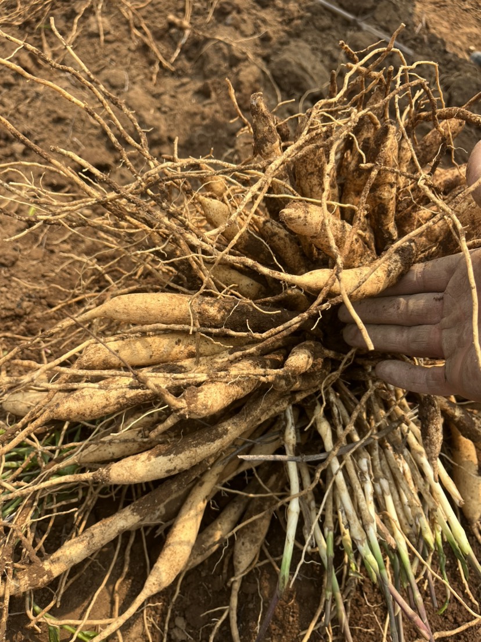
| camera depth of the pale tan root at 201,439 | 367 mm |
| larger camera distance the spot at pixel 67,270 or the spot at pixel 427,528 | the spot at pixel 67,270 |
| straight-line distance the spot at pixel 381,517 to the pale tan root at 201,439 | 142 mm |
